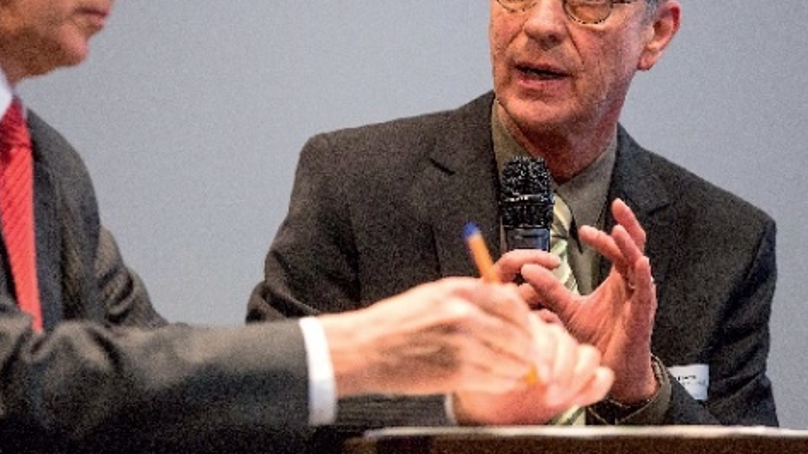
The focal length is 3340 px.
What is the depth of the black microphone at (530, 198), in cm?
502.3
